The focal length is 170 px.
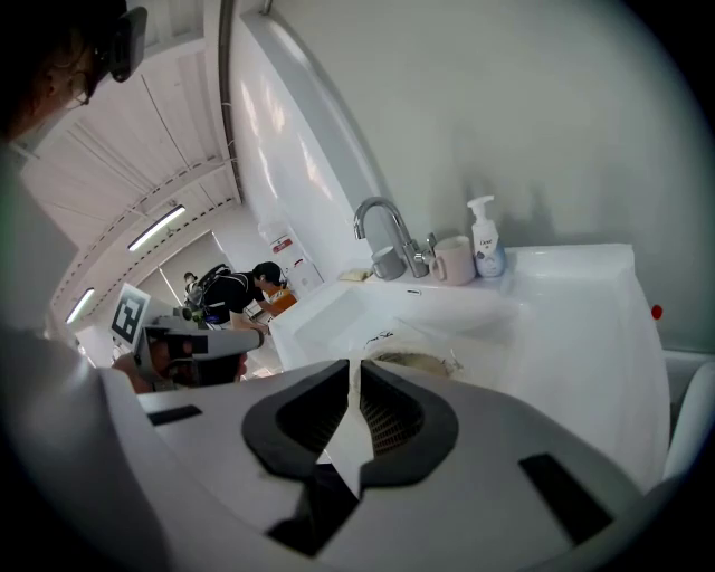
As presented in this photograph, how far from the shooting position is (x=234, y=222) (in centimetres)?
344.5

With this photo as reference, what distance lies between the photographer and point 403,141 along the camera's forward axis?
46.2cm

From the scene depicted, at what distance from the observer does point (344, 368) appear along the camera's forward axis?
9.5cm

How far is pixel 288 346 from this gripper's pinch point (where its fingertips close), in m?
0.45

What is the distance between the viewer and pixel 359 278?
0.71 metres

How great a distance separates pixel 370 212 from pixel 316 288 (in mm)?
460

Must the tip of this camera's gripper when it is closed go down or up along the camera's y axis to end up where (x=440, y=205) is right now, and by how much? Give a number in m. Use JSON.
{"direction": "up", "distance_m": 0.306}

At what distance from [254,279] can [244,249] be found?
3.03 meters

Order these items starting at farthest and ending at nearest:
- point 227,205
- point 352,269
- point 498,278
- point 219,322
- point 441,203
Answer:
point 227,205 → point 219,322 → point 352,269 → point 441,203 → point 498,278

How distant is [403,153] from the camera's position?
49.1 cm

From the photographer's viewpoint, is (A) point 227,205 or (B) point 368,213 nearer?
(B) point 368,213

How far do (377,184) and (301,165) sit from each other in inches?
16.73

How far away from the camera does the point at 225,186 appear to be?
2.74 metres

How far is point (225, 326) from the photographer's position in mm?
1111

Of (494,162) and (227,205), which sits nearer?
(494,162)

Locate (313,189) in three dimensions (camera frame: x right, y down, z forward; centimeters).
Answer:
(-21.5, -46.9, 79.4)

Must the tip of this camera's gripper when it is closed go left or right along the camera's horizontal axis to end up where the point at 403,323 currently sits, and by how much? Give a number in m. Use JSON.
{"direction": "right", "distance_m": 0.168}

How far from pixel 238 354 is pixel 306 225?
1.12 metres

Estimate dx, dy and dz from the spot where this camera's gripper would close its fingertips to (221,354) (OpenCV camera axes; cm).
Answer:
(-13.1, 2.4, 3.2)

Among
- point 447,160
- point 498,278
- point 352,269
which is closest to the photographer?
point 498,278

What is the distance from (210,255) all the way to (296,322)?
450.1 centimetres

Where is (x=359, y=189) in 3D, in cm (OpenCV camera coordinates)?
(1.7, -37.9, 65.2)

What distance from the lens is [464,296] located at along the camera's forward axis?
0.34 metres

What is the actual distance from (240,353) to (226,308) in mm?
1211

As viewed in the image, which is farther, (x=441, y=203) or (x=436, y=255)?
(x=441, y=203)

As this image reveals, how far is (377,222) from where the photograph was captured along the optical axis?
2.309ft

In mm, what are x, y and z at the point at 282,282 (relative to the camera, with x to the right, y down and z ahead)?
(-521, 14, 1146)
